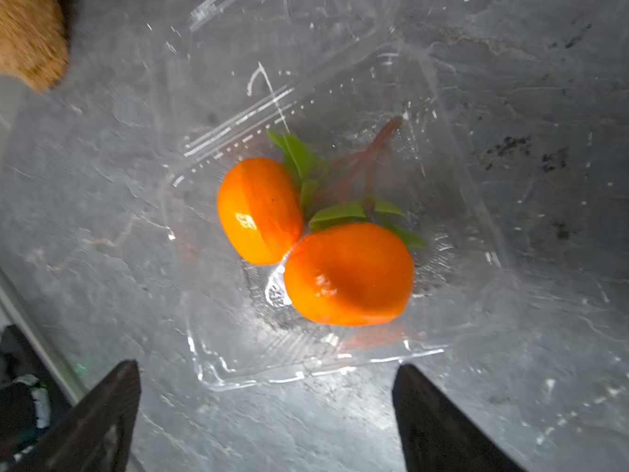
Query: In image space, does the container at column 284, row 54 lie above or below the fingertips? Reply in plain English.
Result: The container at column 284, row 54 appears above the fingertips in the frame.
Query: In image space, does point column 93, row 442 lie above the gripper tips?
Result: No.
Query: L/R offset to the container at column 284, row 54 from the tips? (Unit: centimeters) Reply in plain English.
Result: The arm's lateral step to align the jaws with the container at column 284, row 54 is 0.9 centimetres to the right.
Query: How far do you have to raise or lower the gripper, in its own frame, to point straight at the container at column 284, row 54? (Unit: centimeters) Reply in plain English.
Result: The TCP, moving up or down in the end effector's frame to center on the container at column 284, row 54, needs to go 7.3 centimetres up.
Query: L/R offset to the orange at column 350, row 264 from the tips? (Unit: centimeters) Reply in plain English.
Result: The arm's lateral step to align the jaws with the orange at column 350, row 264 is 3.4 centimetres to the right.
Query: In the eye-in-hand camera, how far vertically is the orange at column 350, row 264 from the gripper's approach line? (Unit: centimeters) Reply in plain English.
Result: In the end effector frame, the vertical misalignment between the approach axis and the orange at column 350, row 264 is 0.3 centimetres up.
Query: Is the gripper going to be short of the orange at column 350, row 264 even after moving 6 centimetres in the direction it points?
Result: No
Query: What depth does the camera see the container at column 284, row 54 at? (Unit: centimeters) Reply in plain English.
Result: The container at column 284, row 54 has a depth from the camera of 23.1 centimetres.
